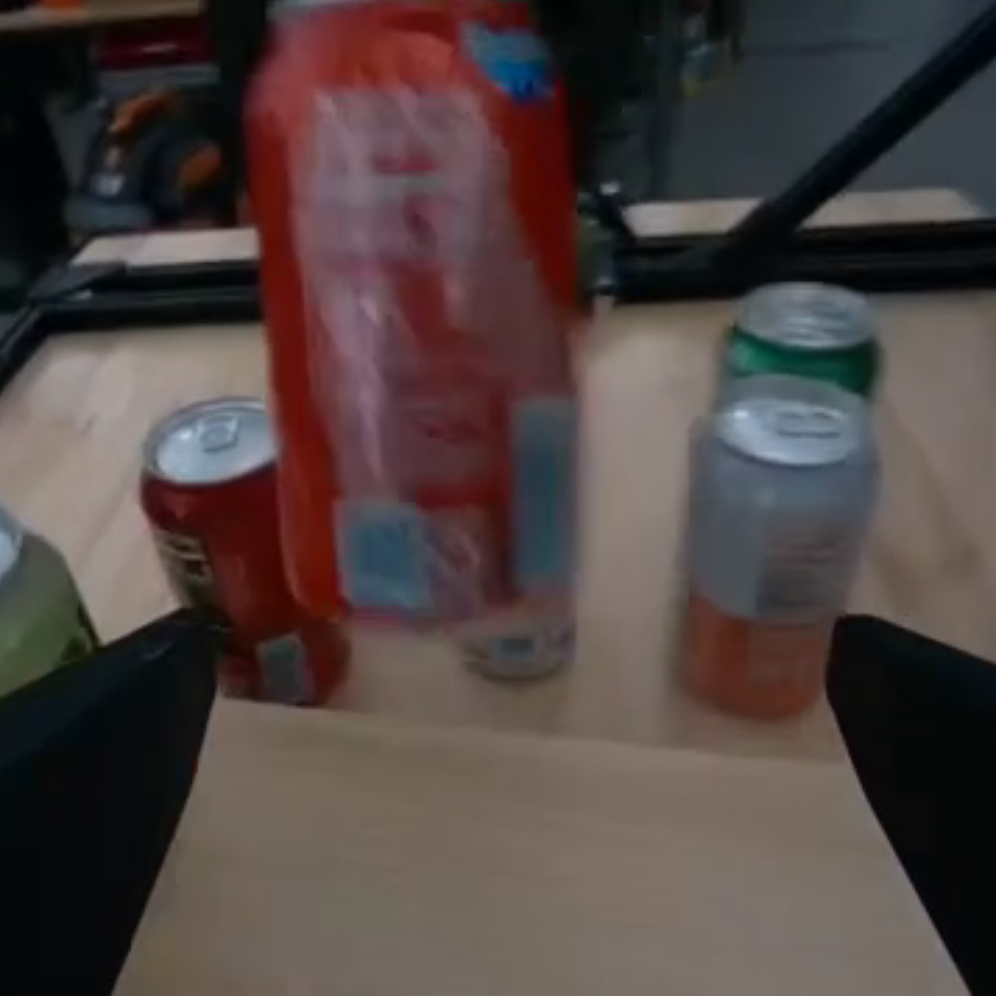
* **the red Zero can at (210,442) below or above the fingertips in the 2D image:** above
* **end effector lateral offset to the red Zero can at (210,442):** 9.7 centimetres to the left
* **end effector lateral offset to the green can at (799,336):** 12.1 centimetres to the right
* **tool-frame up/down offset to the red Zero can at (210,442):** 3.5 centimetres down
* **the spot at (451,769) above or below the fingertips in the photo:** below
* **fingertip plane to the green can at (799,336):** 24.6 centimetres
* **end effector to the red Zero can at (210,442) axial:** 21.7 centimetres
